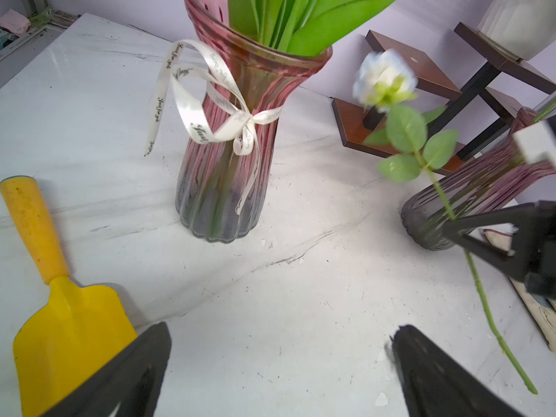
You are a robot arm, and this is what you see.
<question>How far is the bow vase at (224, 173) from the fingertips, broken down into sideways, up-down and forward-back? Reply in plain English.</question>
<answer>That's 54mm to the left, 18mm up and 135mm forward.</answer>
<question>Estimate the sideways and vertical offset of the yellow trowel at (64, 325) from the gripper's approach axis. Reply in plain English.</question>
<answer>In the end effector's frame, pointing the fingers straight at the yellow trowel at (64, 325) calls for a shift of 182mm to the left and 82mm down.</answer>
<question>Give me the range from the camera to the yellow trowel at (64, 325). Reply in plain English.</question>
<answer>193mm or so.</answer>
